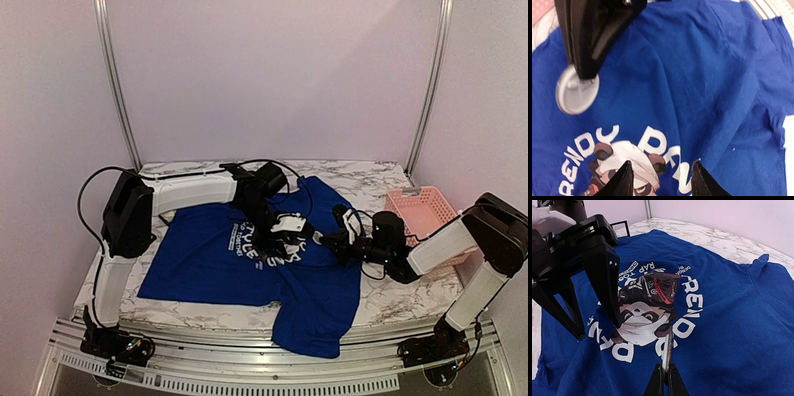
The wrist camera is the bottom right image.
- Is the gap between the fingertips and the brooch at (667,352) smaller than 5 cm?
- yes
